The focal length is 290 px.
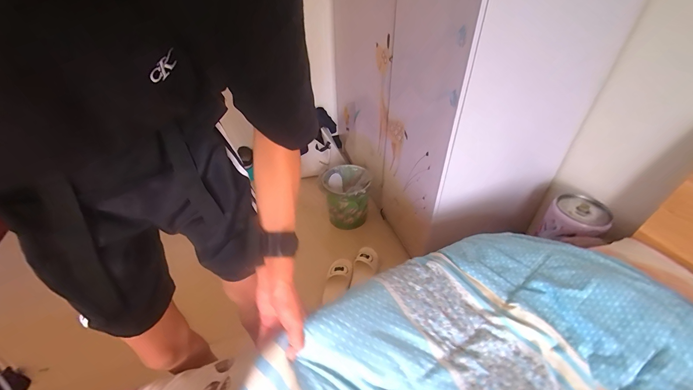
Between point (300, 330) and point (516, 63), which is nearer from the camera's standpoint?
point (300, 330)

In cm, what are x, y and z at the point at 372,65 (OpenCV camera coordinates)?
(11.1, -55.6, 126.3)

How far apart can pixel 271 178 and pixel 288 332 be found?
21.3 cm

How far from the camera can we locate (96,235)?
0.445m

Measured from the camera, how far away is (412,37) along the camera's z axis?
0.962 m

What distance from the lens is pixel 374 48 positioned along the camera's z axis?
47.34 inches

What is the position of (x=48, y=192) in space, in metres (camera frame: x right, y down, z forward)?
(-0.384, -0.003, 0.379)

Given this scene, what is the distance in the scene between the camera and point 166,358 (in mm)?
595

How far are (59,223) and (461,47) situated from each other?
0.854 meters

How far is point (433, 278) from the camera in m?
0.655

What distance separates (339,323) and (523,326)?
0.390 metres

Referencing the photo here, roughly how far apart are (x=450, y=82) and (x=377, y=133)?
1.853ft

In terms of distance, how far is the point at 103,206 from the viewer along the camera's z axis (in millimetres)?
434

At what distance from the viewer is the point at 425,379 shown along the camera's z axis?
0.461 metres

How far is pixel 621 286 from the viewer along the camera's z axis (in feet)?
1.974

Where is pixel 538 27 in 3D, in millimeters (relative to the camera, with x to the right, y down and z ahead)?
(321, -281, 494)

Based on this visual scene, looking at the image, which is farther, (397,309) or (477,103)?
(477,103)

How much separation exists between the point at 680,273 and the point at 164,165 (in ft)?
3.568

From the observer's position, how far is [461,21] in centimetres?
74.7

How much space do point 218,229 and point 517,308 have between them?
614mm

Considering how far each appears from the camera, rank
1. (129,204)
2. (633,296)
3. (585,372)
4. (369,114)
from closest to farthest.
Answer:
1. (129,204)
2. (585,372)
3. (633,296)
4. (369,114)

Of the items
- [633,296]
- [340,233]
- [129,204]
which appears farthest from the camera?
[340,233]

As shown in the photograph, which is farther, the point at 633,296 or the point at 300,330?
the point at 633,296
